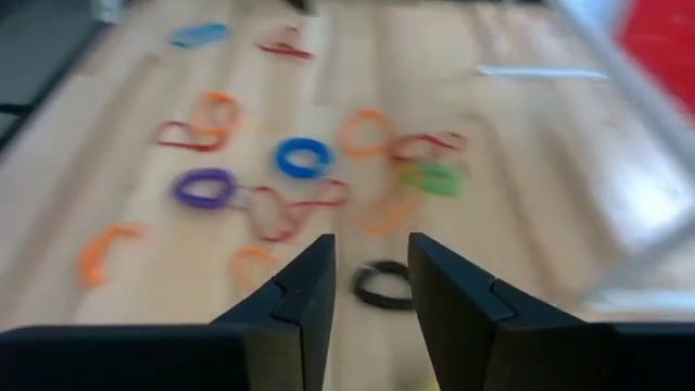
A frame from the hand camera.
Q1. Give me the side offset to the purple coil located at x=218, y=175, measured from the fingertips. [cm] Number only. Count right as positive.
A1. -12.7

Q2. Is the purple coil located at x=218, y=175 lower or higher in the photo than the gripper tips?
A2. higher

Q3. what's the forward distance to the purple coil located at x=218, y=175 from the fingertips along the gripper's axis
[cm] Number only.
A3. 21.5

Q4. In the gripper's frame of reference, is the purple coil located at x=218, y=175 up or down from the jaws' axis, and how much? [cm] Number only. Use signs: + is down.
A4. 4.2

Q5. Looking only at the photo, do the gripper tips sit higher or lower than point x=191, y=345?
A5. higher

